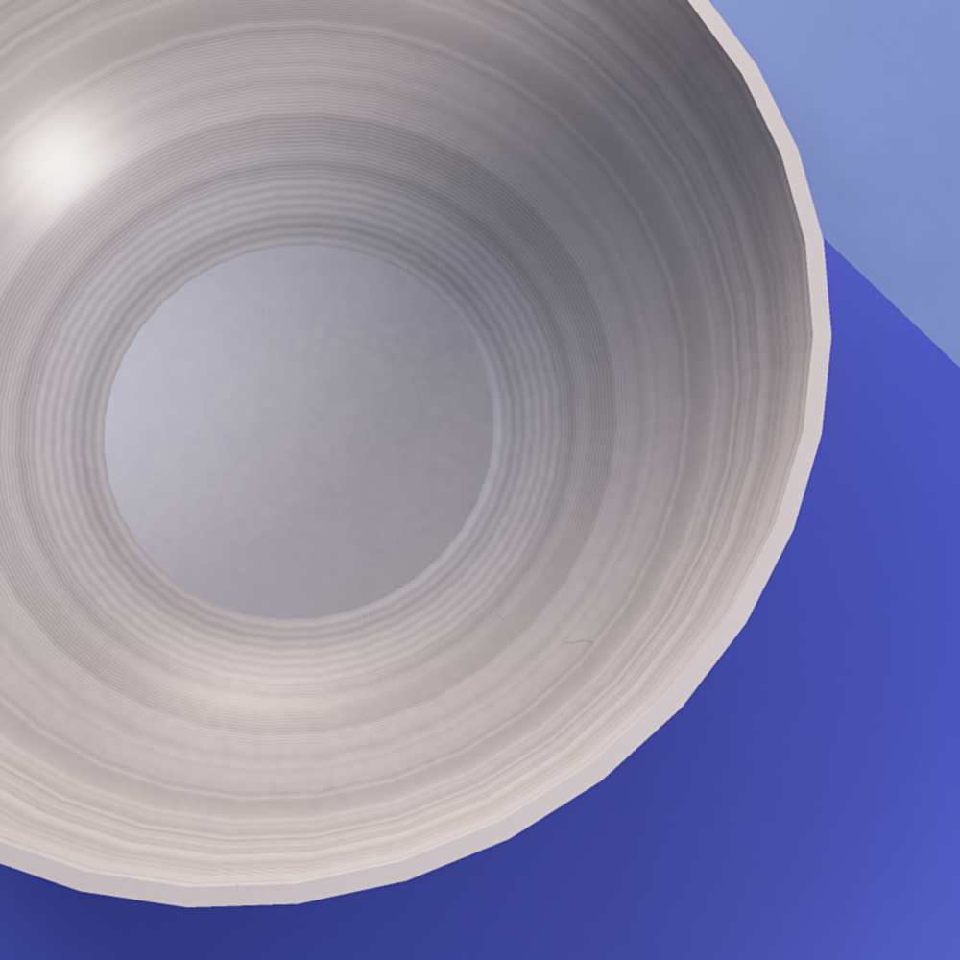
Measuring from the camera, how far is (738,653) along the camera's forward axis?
14.02 inches

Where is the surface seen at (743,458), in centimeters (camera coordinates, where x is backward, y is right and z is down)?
(-31.9, 4.6, -0.4)

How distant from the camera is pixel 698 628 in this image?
0.984 feet

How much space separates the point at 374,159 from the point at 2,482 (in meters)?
0.100

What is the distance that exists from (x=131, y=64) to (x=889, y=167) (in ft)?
1.440

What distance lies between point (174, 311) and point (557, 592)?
0.101 metres

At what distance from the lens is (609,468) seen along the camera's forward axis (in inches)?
13.82

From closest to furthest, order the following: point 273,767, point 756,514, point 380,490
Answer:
point 756,514
point 273,767
point 380,490

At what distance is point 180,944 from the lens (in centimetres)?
34.5

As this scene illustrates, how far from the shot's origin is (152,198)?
1.231 feet

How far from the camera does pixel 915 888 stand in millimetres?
343

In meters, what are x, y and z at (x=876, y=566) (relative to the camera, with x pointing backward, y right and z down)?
(-0.360, 0.079, 0.017)

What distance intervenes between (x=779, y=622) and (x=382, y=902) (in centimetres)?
9.5

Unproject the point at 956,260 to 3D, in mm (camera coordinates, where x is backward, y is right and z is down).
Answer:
(-720, 190, -87)

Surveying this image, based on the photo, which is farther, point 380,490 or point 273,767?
point 380,490

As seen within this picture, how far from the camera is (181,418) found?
36.9 centimetres

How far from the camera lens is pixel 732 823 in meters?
0.348

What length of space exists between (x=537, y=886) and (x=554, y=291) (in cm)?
11.8

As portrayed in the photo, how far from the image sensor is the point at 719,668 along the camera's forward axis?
1.167 ft

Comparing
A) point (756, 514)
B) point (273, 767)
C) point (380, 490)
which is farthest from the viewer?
point (380, 490)

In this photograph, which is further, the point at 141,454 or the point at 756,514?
the point at 141,454
